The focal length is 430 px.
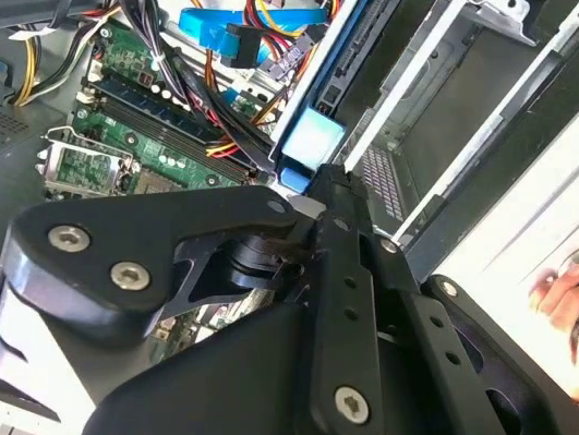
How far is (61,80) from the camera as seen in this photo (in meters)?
0.345

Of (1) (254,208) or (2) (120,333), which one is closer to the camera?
(2) (120,333)

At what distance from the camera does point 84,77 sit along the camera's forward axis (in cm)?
32.9

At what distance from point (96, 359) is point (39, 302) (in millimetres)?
12

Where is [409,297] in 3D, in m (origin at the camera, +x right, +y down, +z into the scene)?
(0.027, 0.018, 0.098)

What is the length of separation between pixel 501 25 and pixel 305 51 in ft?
0.333

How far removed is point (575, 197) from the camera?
1.233 feet

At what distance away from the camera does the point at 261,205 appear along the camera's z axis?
11.0cm

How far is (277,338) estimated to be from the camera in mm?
78

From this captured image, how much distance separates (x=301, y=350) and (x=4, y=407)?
0.338 metres

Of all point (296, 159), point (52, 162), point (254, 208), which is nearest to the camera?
point (254, 208)

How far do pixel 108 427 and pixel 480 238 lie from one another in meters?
0.407

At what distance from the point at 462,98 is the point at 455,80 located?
4.2cm

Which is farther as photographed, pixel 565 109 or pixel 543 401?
pixel 565 109

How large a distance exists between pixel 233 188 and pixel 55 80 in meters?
0.305

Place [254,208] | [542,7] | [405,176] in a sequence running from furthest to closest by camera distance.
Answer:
[405,176] > [542,7] > [254,208]

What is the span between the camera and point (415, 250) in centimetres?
21.2

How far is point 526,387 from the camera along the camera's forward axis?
3.60 inches

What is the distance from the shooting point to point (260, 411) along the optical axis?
0.063m

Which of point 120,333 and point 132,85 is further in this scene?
point 132,85

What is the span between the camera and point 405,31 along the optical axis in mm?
181

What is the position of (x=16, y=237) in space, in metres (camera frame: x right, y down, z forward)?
(-0.042, 0.003, 0.068)

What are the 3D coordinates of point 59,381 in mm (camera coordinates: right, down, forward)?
(-35, 25, 67)
